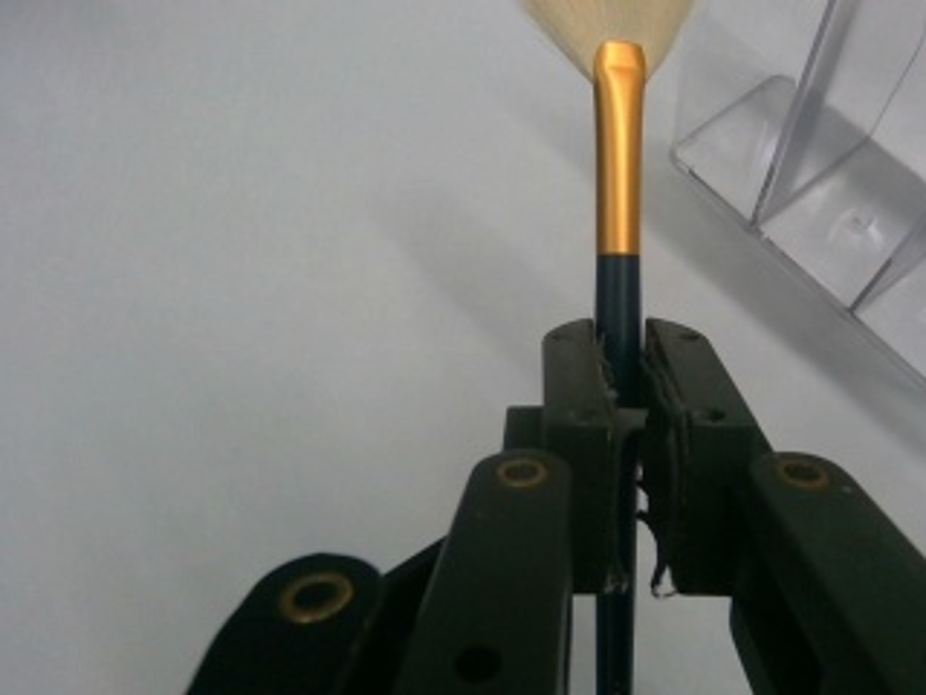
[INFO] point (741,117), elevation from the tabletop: 1.5 inches
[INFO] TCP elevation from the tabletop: 3.0 inches
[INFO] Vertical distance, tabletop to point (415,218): 0.0 inches
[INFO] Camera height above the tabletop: 7.2 inches
